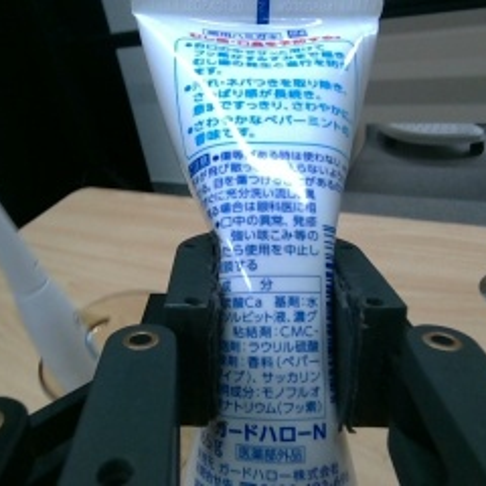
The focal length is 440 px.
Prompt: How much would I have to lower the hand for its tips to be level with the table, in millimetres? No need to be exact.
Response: about 184 millimetres

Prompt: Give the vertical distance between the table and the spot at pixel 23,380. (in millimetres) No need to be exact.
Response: about 0 millimetres

